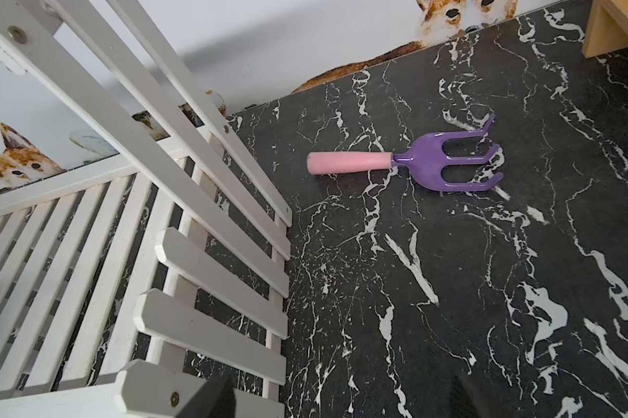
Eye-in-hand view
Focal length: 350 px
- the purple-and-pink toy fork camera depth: 0.37 metres
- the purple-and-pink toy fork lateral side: Right
